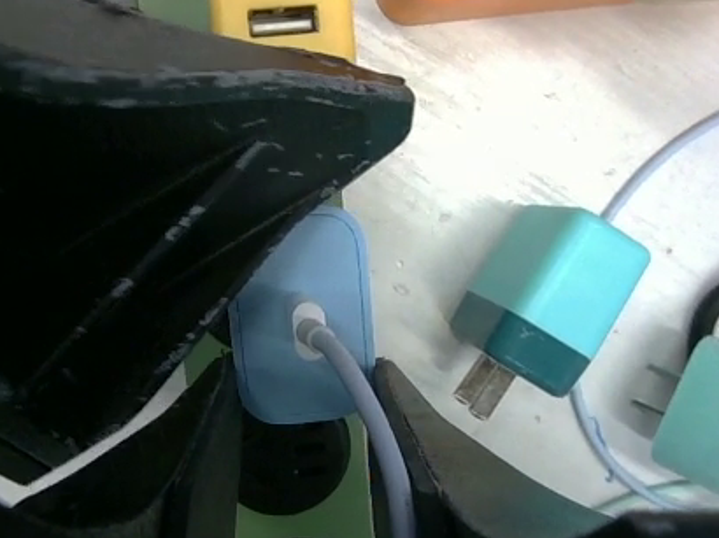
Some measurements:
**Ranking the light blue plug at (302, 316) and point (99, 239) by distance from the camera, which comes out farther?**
the light blue plug at (302, 316)

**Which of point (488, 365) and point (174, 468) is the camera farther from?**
point (488, 365)

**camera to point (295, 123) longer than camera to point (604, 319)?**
no

